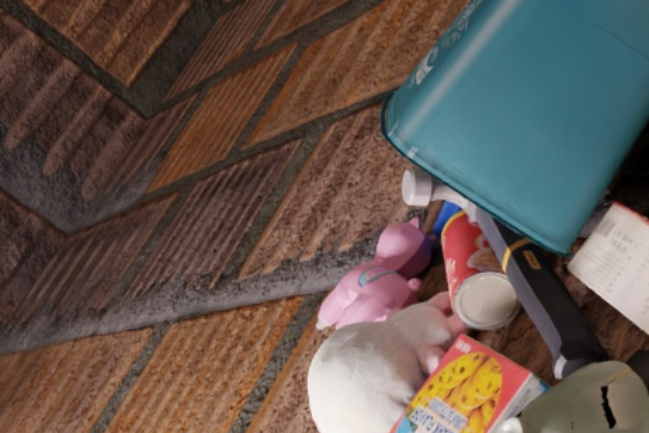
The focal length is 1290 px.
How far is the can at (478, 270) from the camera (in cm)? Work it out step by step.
Edge pixels: (447, 218), (501, 329)
Real span: about 11.6 cm
Apparent span = sqrt((501 - 447)^2 + (329 - 218)^2) = 123 px
Distance from the camera = focal length * real span / apparent span = 1290 * 11.6 / 123 = 121.7 cm
